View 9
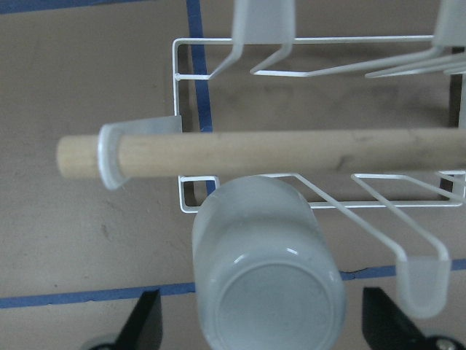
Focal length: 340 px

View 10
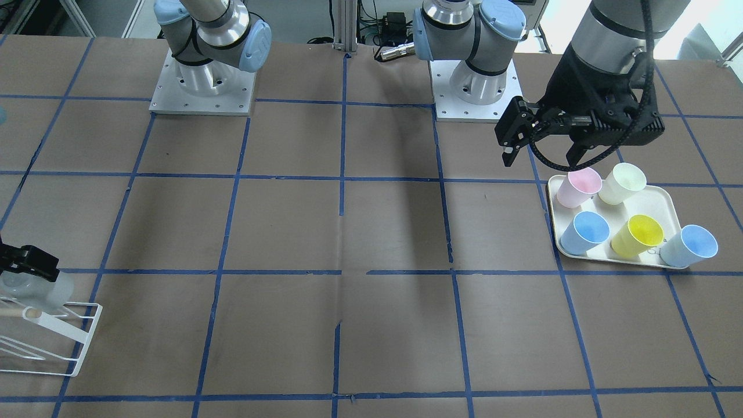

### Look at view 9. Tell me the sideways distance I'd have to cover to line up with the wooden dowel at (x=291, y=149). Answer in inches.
0.2 to the right

